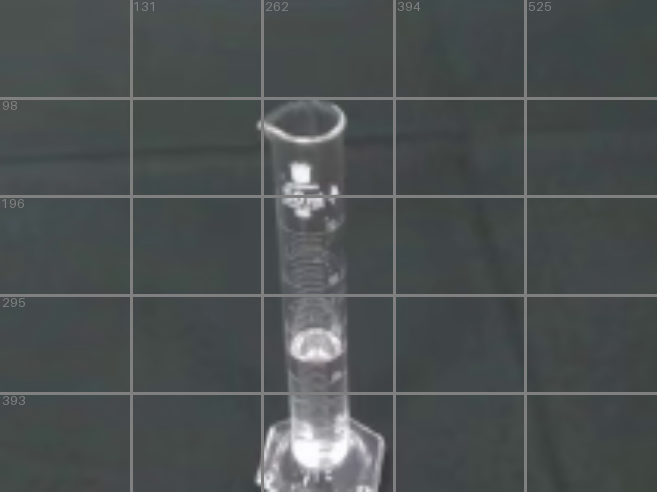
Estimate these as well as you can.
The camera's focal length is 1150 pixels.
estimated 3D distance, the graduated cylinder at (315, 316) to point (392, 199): 23.8 cm
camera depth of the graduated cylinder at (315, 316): 46.2 cm
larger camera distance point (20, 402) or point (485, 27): point (485, 27)
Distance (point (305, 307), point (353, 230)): 21.4 cm
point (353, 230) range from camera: 66.9 cm
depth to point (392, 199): 68.9 cm
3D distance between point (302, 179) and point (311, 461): 15.9 cm
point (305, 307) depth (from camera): 45.9 cm
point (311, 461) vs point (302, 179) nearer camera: point (302, 179)
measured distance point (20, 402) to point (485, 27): 44.3 cm
